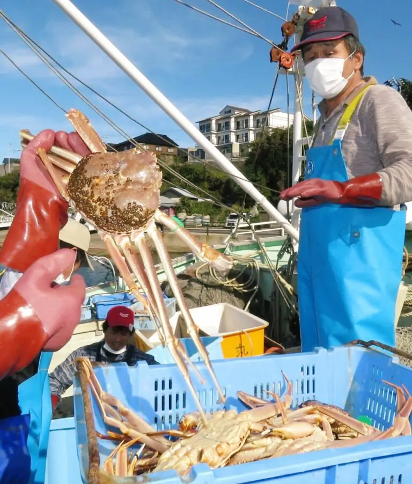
What depth would a depth sensor at the camera report for the navy blue cap seen at column 328, row 26 (metres)? approx. 1.8 metres
The white face mask seen at column 327, row 76 is how far from the camera (metres)? approx. 1.9 metres
